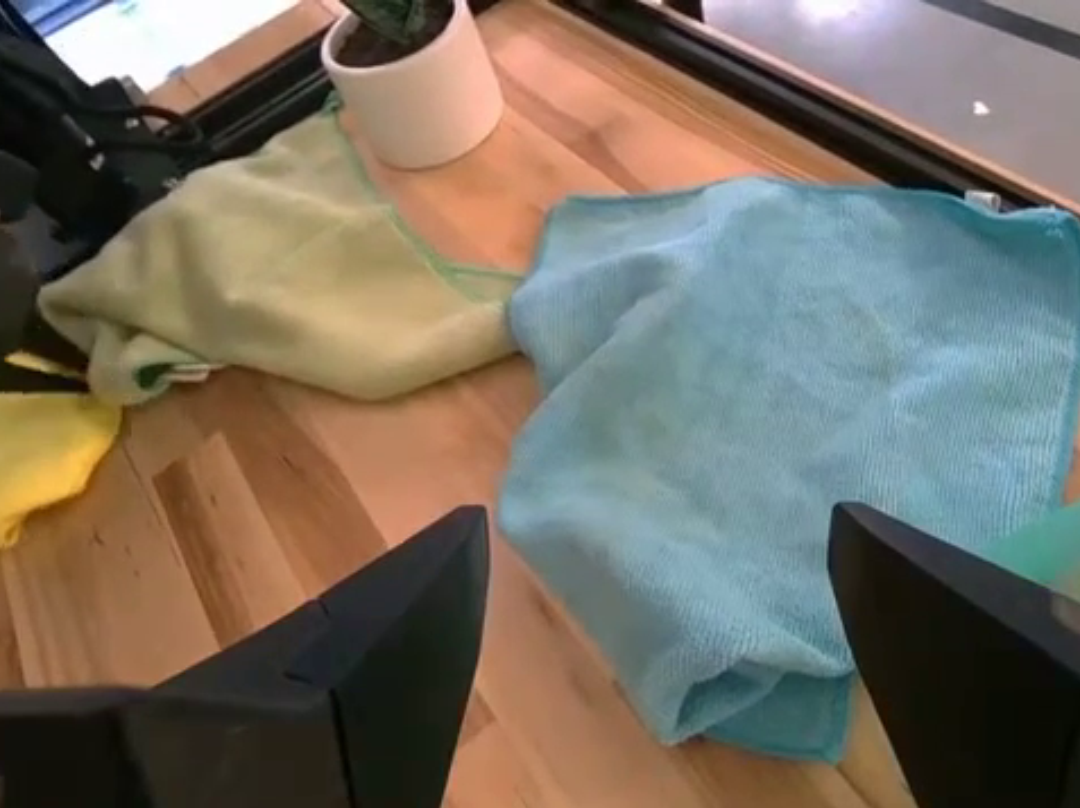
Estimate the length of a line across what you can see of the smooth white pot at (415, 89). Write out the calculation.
Physical span ≈ 9.5 cm
Opposite edges: (347, 107), (485, 50)
Span in pixels = √((485 − 347)² + (107 − 50)²) = 149 px
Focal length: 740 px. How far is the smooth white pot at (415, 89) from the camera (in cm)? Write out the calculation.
Depth = focal length × physical span ÷ span in pixels = 740 × 9.5 ÷ 149 = 47.2 cm
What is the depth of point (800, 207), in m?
0.39
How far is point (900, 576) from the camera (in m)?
0.09
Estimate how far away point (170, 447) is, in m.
0.41
